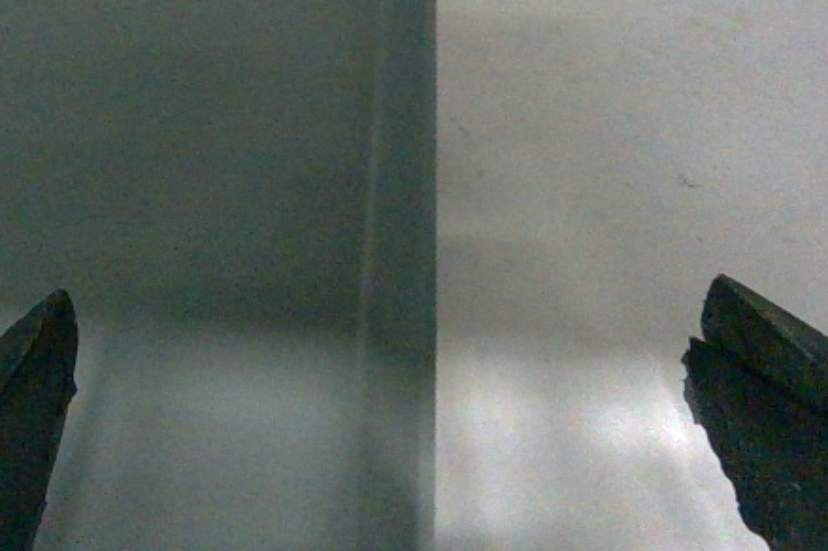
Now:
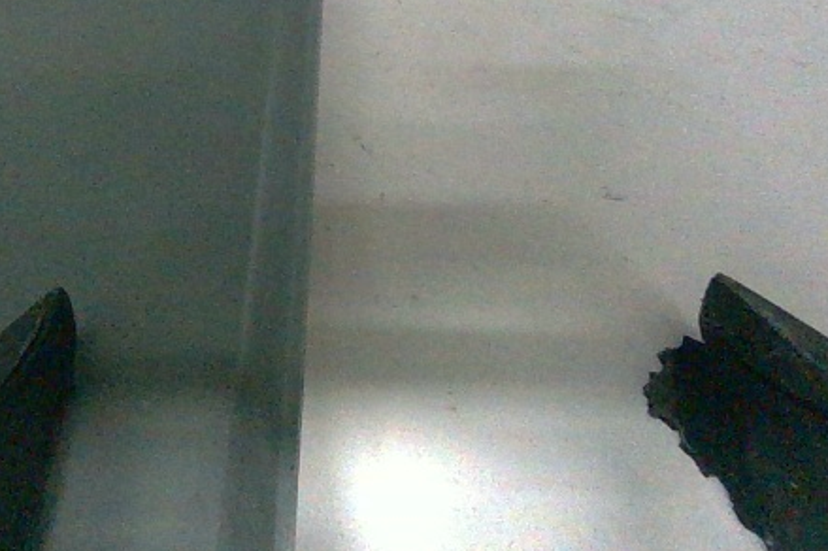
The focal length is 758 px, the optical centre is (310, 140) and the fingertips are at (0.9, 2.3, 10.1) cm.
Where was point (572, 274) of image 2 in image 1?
[651, 252]
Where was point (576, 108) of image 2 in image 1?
[654, 104]
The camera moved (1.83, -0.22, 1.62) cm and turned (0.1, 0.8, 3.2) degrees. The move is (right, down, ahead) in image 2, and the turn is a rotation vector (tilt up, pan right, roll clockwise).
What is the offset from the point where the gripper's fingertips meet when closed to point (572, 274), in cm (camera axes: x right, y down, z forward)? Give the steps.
In image 1: (651, 252)
Lens distortion: small
Without the rotation = (651, 252) rotated by (-0.1, -0.8, -3.2) degrees = (644, 234)
Disparity in x = 644 - 572 = 72 px
Pixels from centre = 644 - 310 = 334 px
Depth = (focal length * move right - pixels from centre * move ahead) / disparity = (758 * 1.83 - 334 * 1.62) / 72 = (1387.14 - 541.08) / 72 = 846.06 / 72 = 11.8 cm
Right of the camera = (x - centre x) * depth / focal length = (572 - 310) * 11.8 / 758 = 4.1 cm
Down from the camera = (y - centre y) * depth / focal length = (274 - 140) * 11.8 / 758 = 2.1 cm
From the fingertips = (right, down, depth) - fingertips = (4.1, 2.1, 11.8) - (0.9, 2.3, 10.1) = (3.2, -0.2, 1.7) cm
If I closed now, would that point be between the fingertips? no
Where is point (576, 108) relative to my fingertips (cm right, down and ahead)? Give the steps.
In image 1: (654, 104)
Lens distortion: small
Without the rotation = (654, 104) rotated by (-0.1, -0.8, -3.2) degrees = (639, 87)
Disparity in x = 639 - 576 = 63 px
Pixels from centre = 639 - 310 = 329 px
Depth = (focal length * move right - pixels from centre * move ahead) / disparity = (758 * 1.83 - 329 * 1.62) / 63 = (1387.14 - 532.98) / 63 = 854.16 / 63 = 13.6 cm
Right of the camera = (x - centre x) * depth / focal length = (576 - 310) * 13.6 / 758 = 4.8 cm
Down from the camera = (y - centre y) * depth / focal length = (108 - 140) * 13.6 / 758 = -0.6 cm
From the fingertips = (right, down, depth) - fingertips = (4.8, -0.6, 13.6) - (0.9, 2.3, 10.1) = (3.9, -2.9, 3.5) cm
If I closed now, would that point be between the fingertips? no
